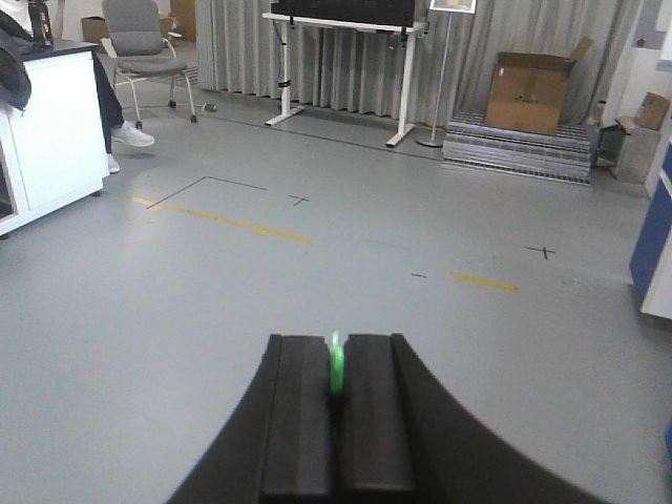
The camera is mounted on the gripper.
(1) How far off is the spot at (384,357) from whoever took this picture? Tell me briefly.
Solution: Around 0.4 ft.
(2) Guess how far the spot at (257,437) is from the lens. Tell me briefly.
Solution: I'd say 0.3 ft.
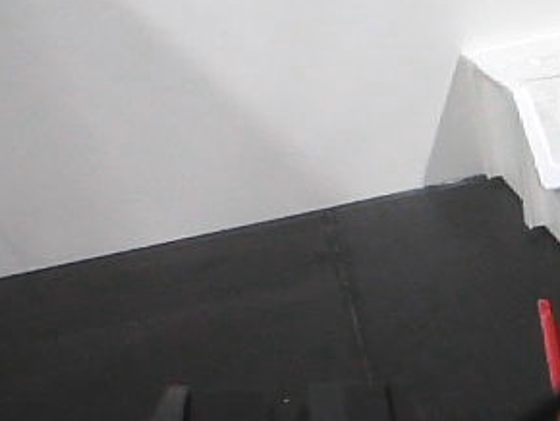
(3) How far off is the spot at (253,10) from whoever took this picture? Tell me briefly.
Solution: Around 2.7 ft.
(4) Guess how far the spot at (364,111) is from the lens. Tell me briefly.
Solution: I'd say 2.8 ft.
